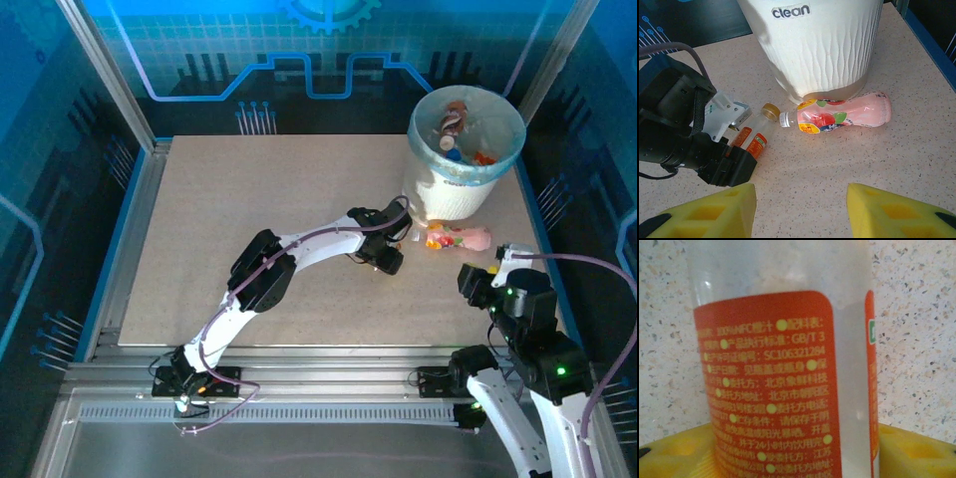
Q: The orange-labelled bottle at x=760, y=134, left or right of the fingertips, and how much? Report lengths in centimetres. Round it. Use a full sentence.
A: Measured sideways from the fingers, the position of the orange-labelled bottle at x=760, y=134 is 8 centimetres left.
Q: depth from camera for the orange-labelled bottle at x=760, y=134
Report lengths in centimetres. Round it. Use a full sentence.
A: From the viewpoint of this photo, the orange-labelled bottle at x=760, y=134 is 39 centimetres away.
